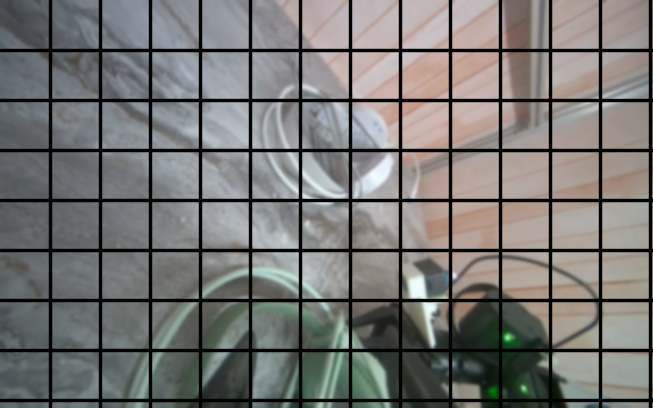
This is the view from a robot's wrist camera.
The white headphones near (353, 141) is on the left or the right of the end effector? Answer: Right.
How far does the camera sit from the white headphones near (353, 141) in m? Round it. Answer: 0.41 m.
